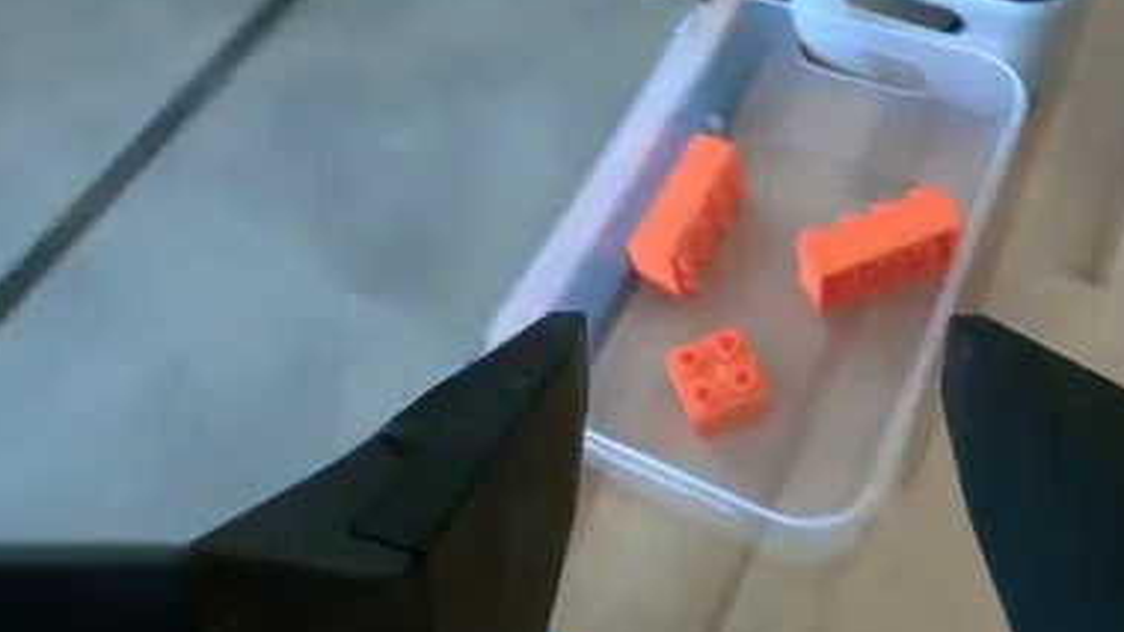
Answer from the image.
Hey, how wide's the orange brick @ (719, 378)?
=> About 31 mm across.
